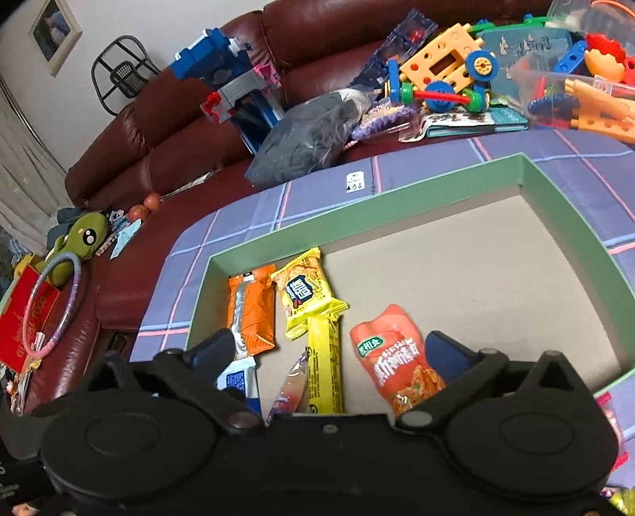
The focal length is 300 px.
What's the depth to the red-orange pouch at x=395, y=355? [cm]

21.5 cm from the camera.

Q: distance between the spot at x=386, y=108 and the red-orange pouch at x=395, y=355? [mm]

It comes to 508 mm.

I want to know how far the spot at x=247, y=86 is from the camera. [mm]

Maybe 543 mm.

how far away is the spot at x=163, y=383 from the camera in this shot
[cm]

Approximately 6.9 cm.

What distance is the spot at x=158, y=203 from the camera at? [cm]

104.0 cm from the camera.

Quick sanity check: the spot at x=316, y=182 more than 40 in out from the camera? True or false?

false

